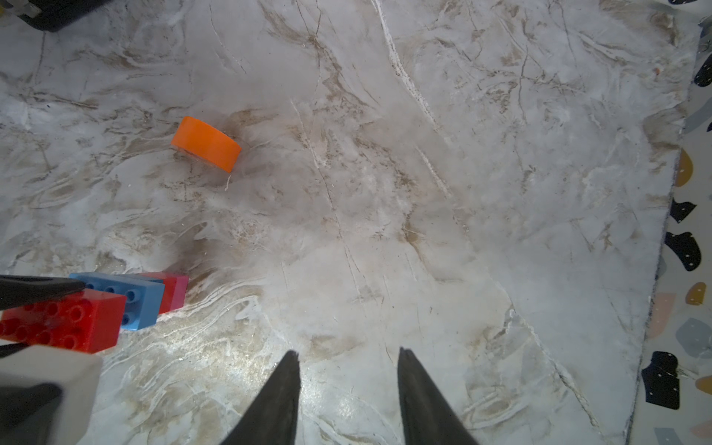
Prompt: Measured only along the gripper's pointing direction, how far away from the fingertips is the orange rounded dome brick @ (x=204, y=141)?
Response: Looking down the gripper's axis, the fingertips are behind the orange rounded dome brick @ (x=204, y=141) by 19.9 cm.

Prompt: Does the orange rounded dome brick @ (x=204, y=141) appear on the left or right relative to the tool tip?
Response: The lateral correction needed for the orange rounded dome brick @ (x=204, y=141) is to the left.

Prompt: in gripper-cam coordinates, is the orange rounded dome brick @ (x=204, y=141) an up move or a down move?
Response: To point straight at the orange rounded dome brick @ (x=204, y=141), the robot's hand shifts in its camera picture up.

